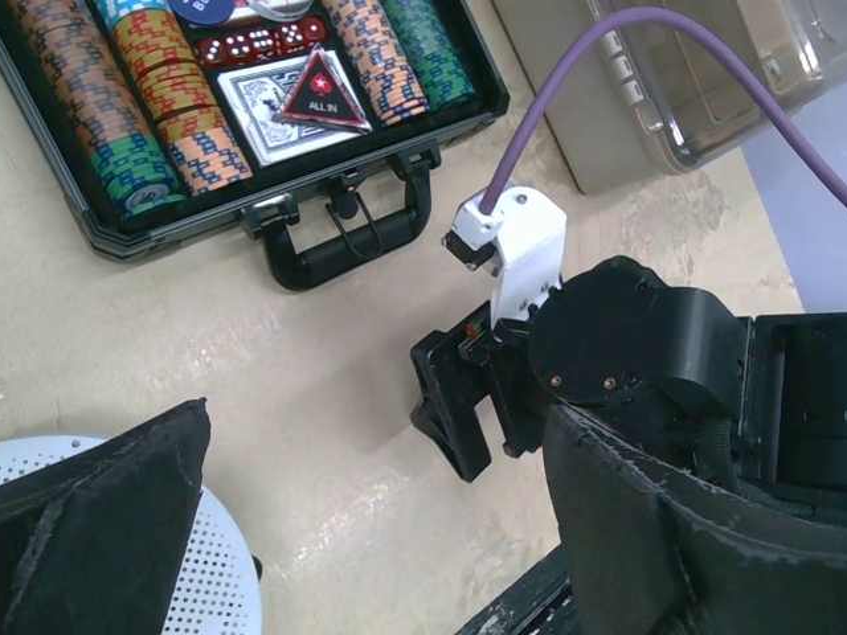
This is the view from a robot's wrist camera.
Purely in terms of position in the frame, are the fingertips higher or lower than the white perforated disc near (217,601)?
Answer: higher
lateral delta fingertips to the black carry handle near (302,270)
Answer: 0.061 metres left
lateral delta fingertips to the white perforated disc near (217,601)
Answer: 0.088 metres left
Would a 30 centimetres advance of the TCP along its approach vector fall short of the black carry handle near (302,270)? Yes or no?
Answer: no
